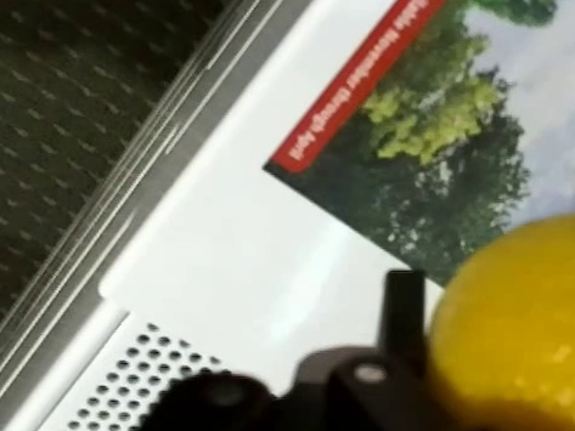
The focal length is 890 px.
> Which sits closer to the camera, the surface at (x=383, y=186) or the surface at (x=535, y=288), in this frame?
The surface at (x=535, y=288) is closer to the camera.
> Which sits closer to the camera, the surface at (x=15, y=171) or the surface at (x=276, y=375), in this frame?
The surface at (x=276, y=375) is closer to the camera.
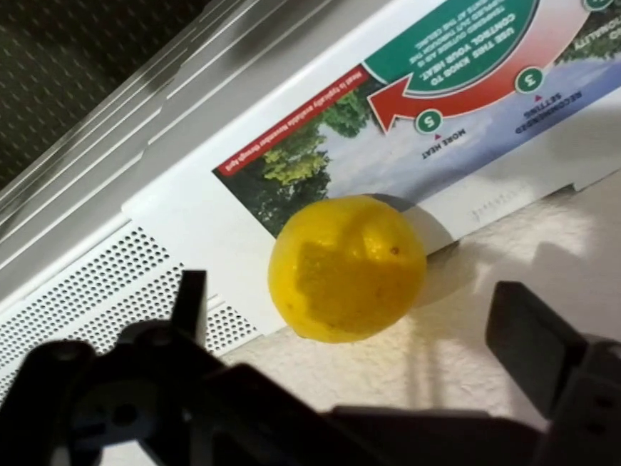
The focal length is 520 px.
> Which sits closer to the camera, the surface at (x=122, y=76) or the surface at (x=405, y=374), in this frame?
The surface at (x=405, y=374) is closer to the camera.
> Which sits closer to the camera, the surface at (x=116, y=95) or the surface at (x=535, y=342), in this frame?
The surface at (x=535, y=342) is closer to the camera.
